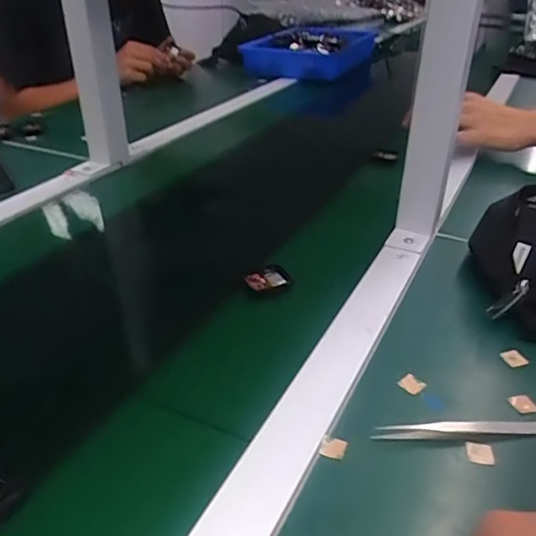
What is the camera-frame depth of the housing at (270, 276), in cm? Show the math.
Edge pixels: (248, 288), (286, 271)
Actual span across the view ≈ 3.9 cm
Span in pixels = √((286 − 248)² + (288 − 271)²) = 42 px
Focal length ≈ 530 px
Depth = focal length × actual span / span in pixels = 530 × 3.9 / 42 = 49.2 cm
